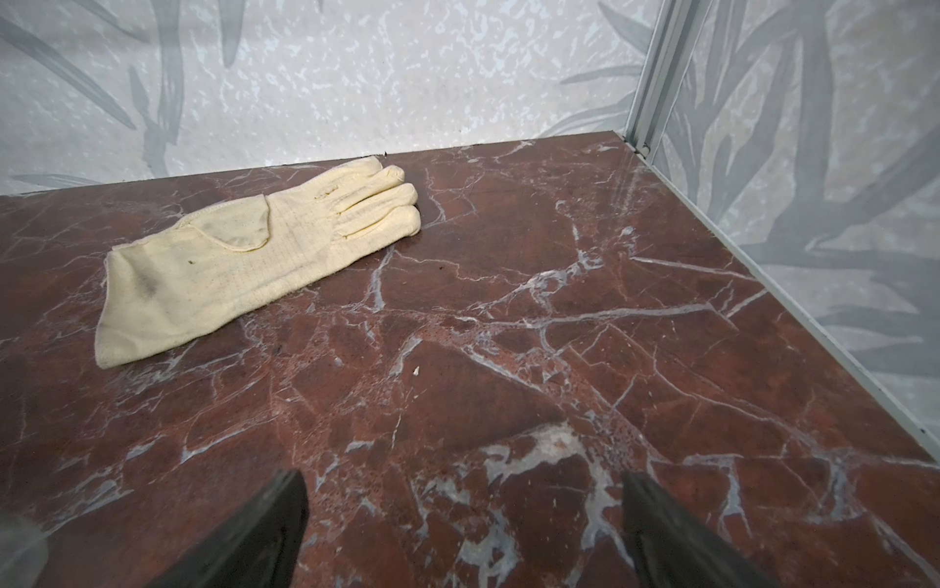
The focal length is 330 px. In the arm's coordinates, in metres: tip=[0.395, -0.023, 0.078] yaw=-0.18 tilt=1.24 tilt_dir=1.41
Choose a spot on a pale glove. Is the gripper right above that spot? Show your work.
Pale glove: at (249, 248)
Where the gripper would land: (470, 541)
Gap right in the picture ≈ -0.181 m
Gap up in the picture ≈ 0.189 m
Picture right, in the arm's axes = (cos(yaw), sin(yaw)) = (cos(-0.18), sin(-0.18)) = (0.984, -0.179)
Picture up, in the arm's axes = (-sin(yaw), cos(yaw)) = (0.179, 0.984)
Move = gap right × picture right + gap up × picture up = -0.181 × (0.984, -0.179) + 0.189 × (0.179, 0.984) = (-0.144, 0.218) m
Goal = tip + move = (0.395, -0.023) + (-0.144, 0.218) = (0.251, 0.195) m
Length of the move = √((-0.144)² + 0.218²) = 0.261 m
Lined up (within 0.02 m)? 0.261 ≥ 0.02, so no
